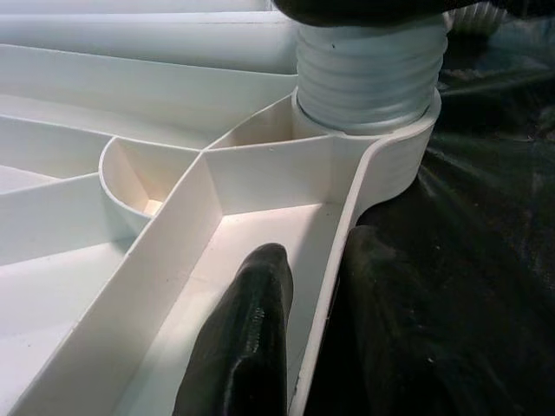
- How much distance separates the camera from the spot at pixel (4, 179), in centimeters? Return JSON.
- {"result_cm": 17.9}
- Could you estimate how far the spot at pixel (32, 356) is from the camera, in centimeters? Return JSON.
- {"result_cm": 11.8}
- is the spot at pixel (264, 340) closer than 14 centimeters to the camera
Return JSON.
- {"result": true}
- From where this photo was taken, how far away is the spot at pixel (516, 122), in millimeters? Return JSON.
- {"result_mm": 162}
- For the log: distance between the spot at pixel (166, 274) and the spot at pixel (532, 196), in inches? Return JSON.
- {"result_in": 5.2}
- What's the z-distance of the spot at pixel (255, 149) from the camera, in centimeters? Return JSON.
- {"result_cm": 12.9}
